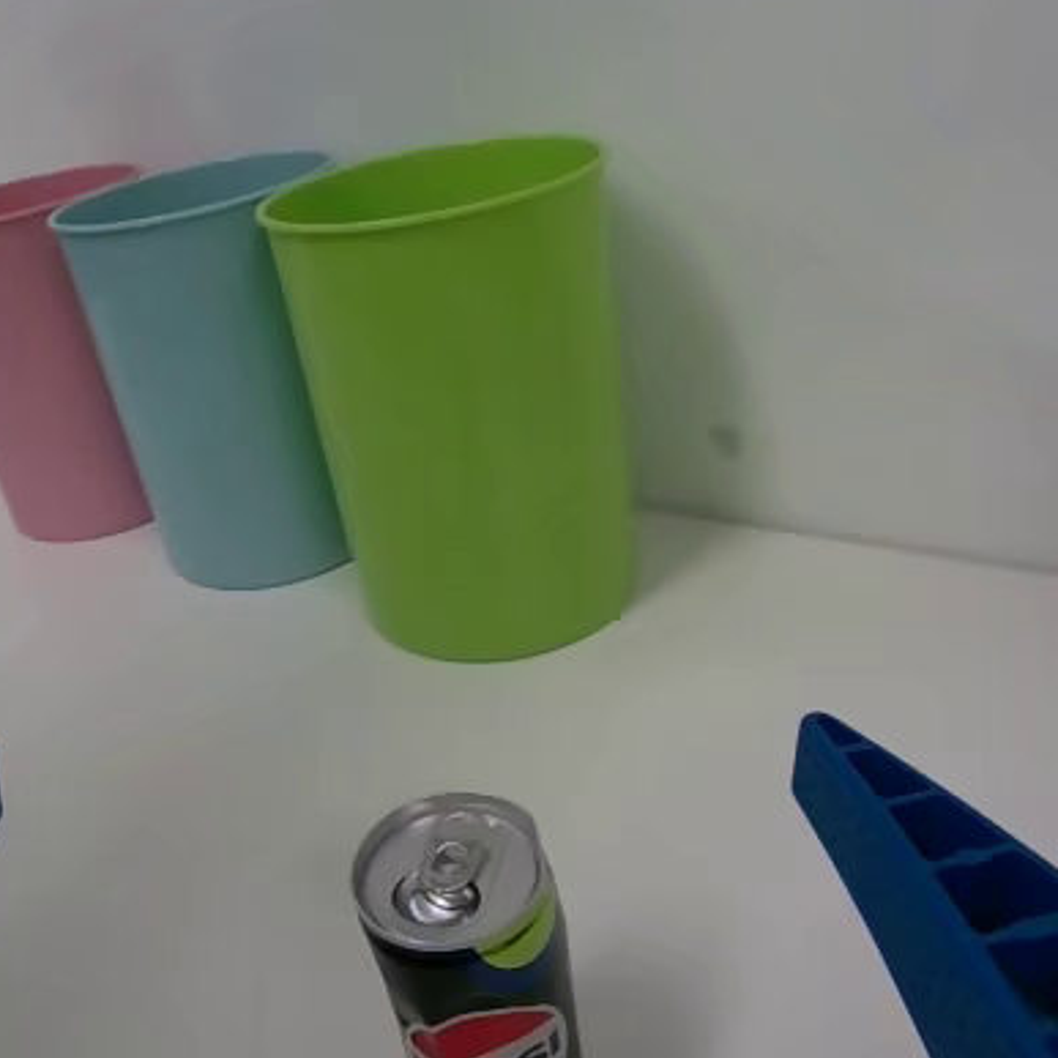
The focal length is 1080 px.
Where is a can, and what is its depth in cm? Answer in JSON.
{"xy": [468, 928], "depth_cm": 26.1}
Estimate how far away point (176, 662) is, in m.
0.572
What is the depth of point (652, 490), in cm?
62.3
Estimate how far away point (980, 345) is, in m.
0.483
